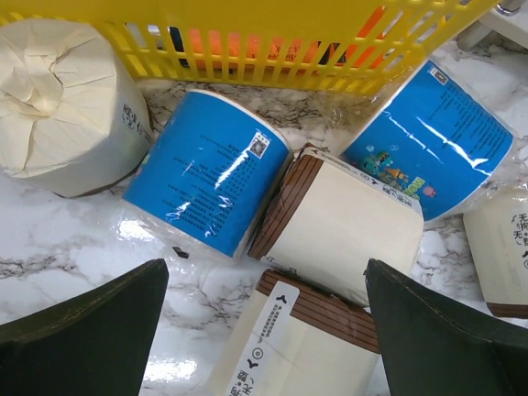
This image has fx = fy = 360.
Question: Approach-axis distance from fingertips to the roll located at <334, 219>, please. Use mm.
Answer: 86 millimetres

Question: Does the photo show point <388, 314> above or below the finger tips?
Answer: below

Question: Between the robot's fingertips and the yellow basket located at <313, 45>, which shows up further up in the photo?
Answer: the yellow basket located at <313, 45>

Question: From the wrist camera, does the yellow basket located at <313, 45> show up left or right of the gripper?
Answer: right

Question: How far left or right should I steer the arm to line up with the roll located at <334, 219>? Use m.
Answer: 0.045 metres right

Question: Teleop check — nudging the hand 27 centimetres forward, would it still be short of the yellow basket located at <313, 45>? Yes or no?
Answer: no

